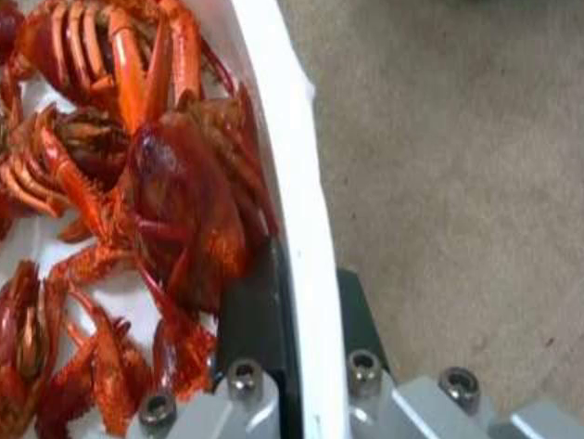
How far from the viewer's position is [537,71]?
688mm

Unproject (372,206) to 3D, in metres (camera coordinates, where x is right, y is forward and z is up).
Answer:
(0.126, 0.740, 0.015)

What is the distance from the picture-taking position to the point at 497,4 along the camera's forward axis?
0.71m

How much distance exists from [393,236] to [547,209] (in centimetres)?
21.0

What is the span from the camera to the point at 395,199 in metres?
0.73

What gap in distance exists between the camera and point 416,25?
73.5cm

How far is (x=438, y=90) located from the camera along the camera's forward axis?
723 millimetres

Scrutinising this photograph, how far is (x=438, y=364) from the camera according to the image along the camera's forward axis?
70.8cm

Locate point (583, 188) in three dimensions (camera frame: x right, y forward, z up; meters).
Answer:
(0.400, 0.667, 0.031)

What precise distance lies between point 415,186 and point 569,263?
21.8cm

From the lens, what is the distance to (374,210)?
73.9 cm

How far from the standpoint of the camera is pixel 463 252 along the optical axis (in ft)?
2.30

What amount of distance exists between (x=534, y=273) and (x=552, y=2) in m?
0.29

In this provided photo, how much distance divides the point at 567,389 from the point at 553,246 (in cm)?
14.8
